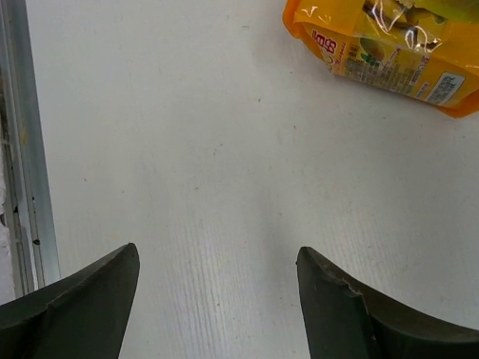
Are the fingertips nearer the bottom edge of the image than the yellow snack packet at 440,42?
Yes
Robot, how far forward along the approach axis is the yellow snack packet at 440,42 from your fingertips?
0.138 meters
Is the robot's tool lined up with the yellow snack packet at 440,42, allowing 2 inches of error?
No
